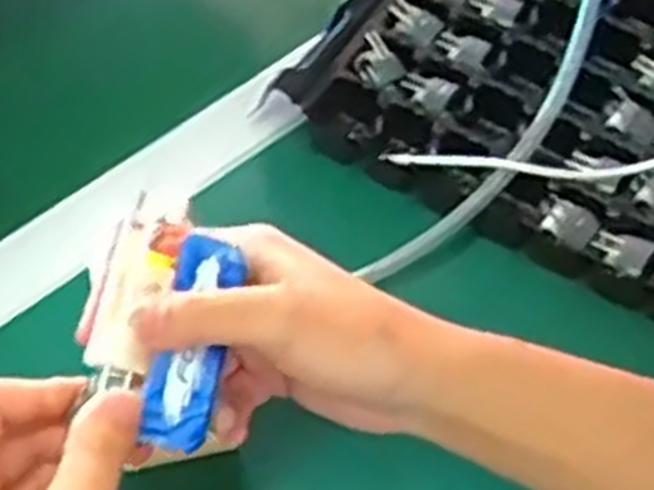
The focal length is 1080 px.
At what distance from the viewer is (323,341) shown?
1.296 feet

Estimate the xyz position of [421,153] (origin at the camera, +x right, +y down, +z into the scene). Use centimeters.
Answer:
(4.9, -4.6, 55.6)

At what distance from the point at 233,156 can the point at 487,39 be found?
6.00 inches

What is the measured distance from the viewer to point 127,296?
1.286ft

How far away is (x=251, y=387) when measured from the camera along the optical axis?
0.451 meters

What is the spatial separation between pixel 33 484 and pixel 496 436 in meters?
0.174

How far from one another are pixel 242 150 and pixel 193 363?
0.203 meters

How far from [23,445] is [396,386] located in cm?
13.6

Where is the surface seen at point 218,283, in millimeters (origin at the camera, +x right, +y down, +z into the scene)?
(-40, 14, 402)

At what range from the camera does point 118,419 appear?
0.374 metres

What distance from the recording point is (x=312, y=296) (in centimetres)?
40.0

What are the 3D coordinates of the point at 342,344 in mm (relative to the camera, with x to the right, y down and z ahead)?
(6, 37, 396)

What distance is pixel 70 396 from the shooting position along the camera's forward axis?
1.288ft

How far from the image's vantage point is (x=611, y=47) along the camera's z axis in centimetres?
60.5

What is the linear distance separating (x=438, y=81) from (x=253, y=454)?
231mm

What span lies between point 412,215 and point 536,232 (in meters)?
0.070

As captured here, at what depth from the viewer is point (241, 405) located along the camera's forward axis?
17.76 inches

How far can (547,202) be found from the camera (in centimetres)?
53.5
